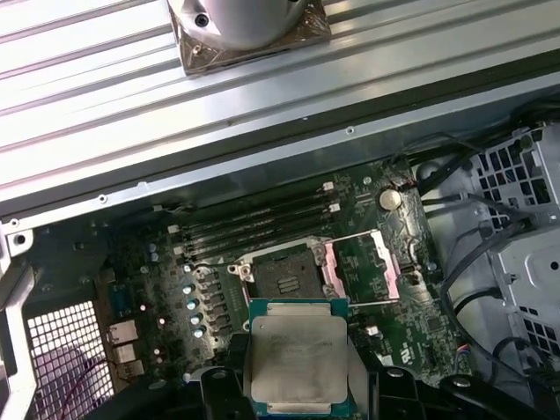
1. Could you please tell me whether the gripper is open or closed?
Closed on a processor chip.
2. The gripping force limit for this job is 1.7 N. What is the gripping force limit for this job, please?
1.7 N.
3. The spot at pixel (329, 388) or the spot at pixel (360, 268), which one's closer?
the spot at pixel (329, 388)
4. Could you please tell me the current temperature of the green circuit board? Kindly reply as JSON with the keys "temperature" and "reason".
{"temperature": null, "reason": "I'm sorry, but a photo can't show how warm or cool the board is."}
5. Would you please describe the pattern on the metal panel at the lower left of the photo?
It has a grid of many small holes, like a mesh.
